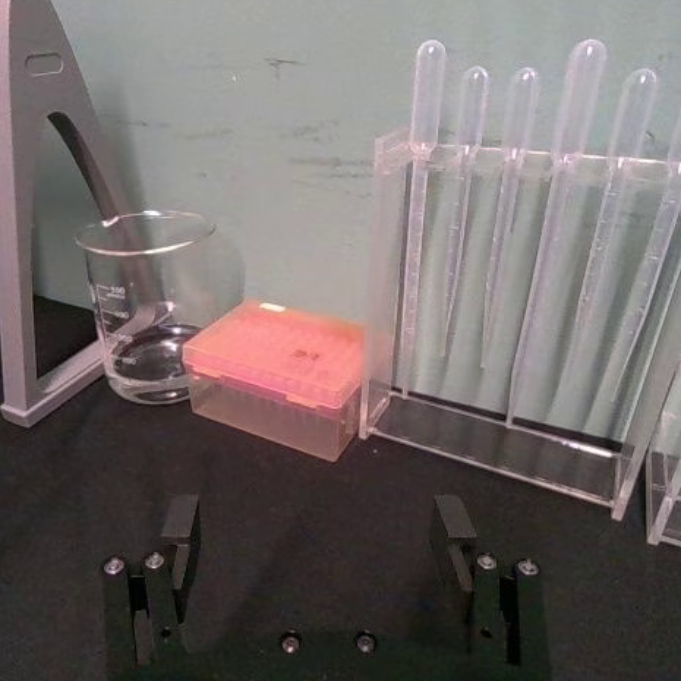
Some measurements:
[request] Grasp planning: width of the pink box seen at (274, 369)?
(A) 5.9 centimeters (B) 11.6 centimeters
[reply] (B) 11.6 centimeters
